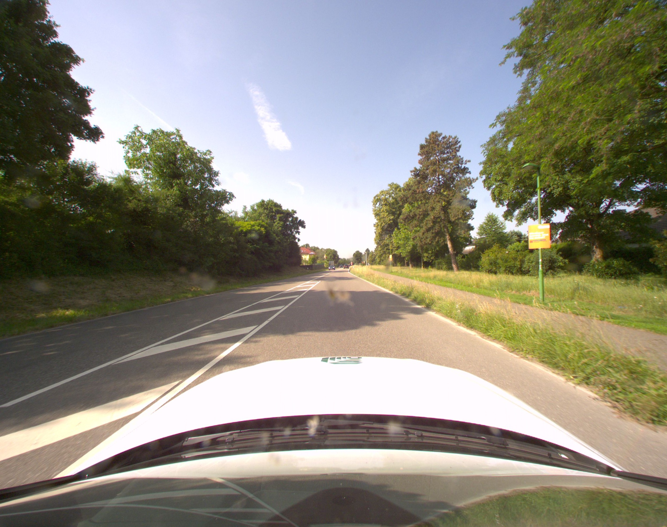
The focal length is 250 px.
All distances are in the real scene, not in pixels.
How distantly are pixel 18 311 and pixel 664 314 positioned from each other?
1950 cm

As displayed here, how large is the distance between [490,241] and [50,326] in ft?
123

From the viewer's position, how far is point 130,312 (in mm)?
9384

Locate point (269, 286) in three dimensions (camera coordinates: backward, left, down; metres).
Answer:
(-18.48, 5.12, 1.80)

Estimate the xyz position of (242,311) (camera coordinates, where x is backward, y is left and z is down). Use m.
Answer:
(-8.42, 3.22, 1.64)

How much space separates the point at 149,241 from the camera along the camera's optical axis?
1813cm

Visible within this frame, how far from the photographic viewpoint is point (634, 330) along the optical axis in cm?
539

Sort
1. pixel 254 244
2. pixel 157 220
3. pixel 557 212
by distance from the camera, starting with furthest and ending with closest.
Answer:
1. pixel 254 244
2. pixel 557 212
3. pixel 157 220

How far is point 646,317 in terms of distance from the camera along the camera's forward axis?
20.9ft

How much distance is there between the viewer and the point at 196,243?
20781mm

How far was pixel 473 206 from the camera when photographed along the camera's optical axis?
29.0m

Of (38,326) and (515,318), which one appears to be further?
(38,326)

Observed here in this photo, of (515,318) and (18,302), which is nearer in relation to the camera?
(515,318)

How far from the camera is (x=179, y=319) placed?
24.4 feet

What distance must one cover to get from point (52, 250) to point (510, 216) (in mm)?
32462

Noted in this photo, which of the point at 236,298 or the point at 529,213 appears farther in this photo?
the point at 529,213

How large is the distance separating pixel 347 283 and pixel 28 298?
15.6m

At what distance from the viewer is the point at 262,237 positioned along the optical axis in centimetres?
3049

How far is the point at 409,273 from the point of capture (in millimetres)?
29973

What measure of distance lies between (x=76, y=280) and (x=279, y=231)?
114 feet

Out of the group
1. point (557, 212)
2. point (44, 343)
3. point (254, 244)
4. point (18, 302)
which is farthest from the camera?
point (254, 244)

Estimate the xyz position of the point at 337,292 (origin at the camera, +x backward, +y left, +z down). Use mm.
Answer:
(-13410, 41, 1614)

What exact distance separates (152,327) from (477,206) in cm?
3290
